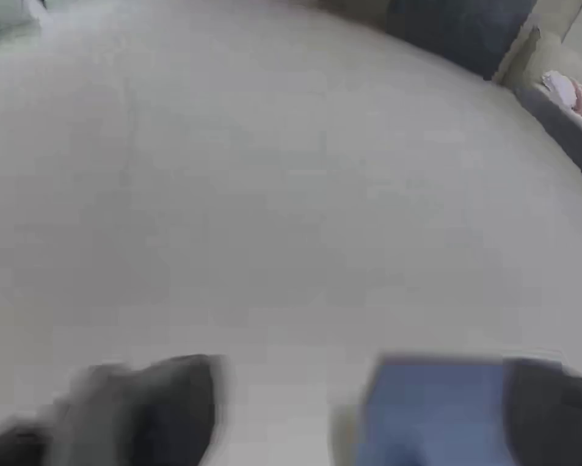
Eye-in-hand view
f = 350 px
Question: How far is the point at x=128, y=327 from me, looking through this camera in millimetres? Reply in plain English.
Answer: The point at x=128, y=327 lies at roughly 205 mm from the camera.

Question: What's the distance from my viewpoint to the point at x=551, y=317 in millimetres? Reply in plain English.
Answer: The point at x=551, y=317 has a depth from the camera of 304 mm.

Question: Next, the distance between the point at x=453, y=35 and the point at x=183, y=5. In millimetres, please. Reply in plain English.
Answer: The direct distance between the point at x=453, y=35 and the point at x=183, y=5 works out to 2490 mm.

